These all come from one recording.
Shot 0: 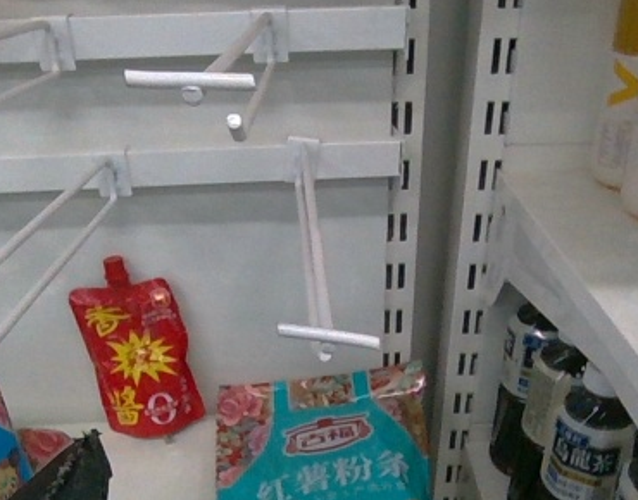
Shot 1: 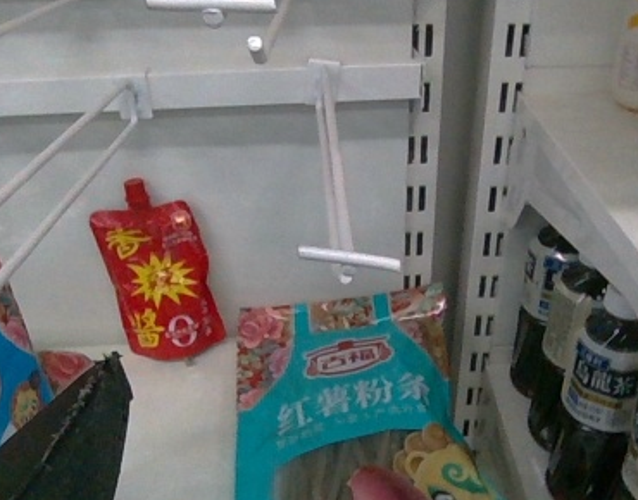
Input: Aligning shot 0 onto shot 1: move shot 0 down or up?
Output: up
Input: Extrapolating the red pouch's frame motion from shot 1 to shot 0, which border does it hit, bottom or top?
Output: bottom
